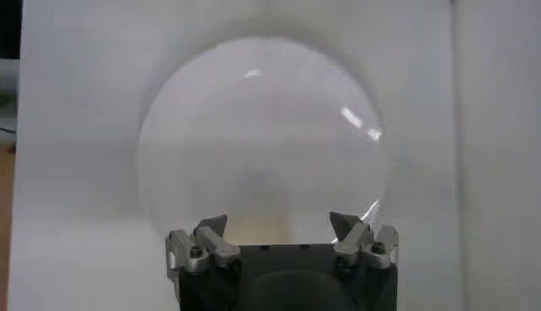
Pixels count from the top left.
Input: Okay, the spot at (218, 179) versus the spot at (224, 264): which one's closer to the camera? Tell me briefly.
Output: It looks like the spot at (224, 264) is nearer.
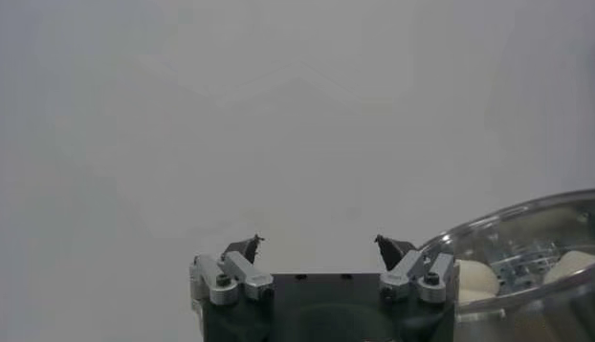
Input: Okay, the spot at (236, 192) versus the spot at (534, 261): which one's closer to the camera? Tell me briefly.
Output: It looks like the spot at (534, 261) is nearer.
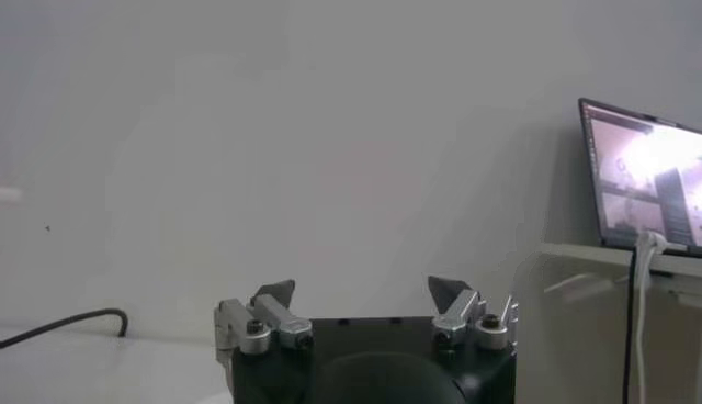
Input: Okay, the spot at (80, 260) versus the spot at (346, 59): which one's closer to the camera? Tell me briefly.
Output: It looks like the spot at (80, 260) is nearer.
